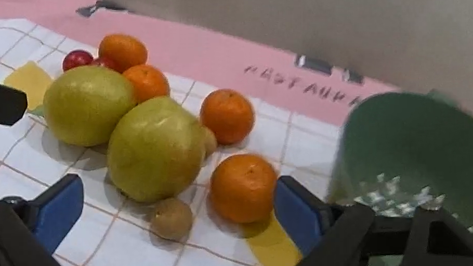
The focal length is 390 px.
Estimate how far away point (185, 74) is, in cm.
38.7
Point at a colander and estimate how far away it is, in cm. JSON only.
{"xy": [455, 181], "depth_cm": 25.6}
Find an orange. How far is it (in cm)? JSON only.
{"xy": [242, 188], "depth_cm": 23.9}
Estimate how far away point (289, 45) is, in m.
0.45
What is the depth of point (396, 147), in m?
0.27
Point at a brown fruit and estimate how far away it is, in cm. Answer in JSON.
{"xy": [171, 218], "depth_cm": 23.1}
